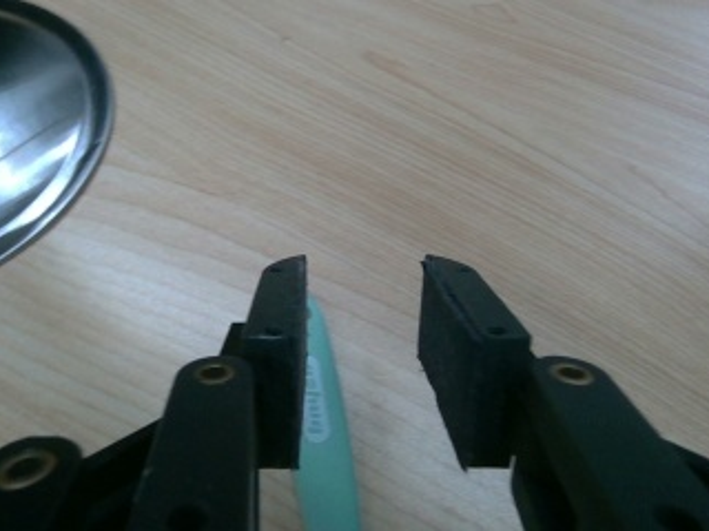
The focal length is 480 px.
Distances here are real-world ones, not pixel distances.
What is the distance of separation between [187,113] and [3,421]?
0.12 metres

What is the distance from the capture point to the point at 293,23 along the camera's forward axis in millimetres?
214

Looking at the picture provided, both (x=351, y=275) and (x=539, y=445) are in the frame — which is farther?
(x=351, y=275)

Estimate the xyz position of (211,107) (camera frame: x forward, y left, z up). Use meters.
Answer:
(0.189, 0.057, 0.064)

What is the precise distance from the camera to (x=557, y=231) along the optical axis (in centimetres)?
18.2

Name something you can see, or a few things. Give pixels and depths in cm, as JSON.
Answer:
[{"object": "tabletop", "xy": [566, 142], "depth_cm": 20.0}]

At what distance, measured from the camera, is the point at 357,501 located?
13.2 centimetres

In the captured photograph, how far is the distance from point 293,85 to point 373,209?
0.218ft

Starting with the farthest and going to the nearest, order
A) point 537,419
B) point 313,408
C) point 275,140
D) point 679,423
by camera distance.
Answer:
point 275,140
point 679,423
point 313,408
point 537,419

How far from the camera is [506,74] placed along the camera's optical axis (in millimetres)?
213

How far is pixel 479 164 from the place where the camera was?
7.50 inches

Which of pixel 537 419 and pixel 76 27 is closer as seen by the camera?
pixel 537 419

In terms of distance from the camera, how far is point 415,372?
15.3 cm

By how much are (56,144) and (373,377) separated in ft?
0.47

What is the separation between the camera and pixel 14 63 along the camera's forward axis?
185mm

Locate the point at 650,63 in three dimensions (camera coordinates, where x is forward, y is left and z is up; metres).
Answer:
(0.224, -0.133, 0.092)

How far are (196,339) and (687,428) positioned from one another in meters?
0.16

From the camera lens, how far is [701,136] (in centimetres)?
20.8
